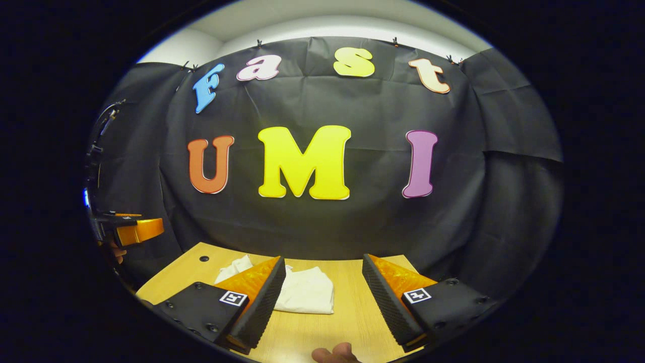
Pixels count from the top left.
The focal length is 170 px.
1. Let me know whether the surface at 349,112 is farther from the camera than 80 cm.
No
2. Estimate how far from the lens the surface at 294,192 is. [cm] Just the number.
64.4
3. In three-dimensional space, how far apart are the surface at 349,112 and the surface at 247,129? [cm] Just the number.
44.1
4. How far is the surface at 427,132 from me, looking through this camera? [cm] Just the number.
57.9
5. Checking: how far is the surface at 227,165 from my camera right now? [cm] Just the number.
63.6
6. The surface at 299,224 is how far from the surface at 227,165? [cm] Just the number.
44.5
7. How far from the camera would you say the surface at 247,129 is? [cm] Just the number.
60.5
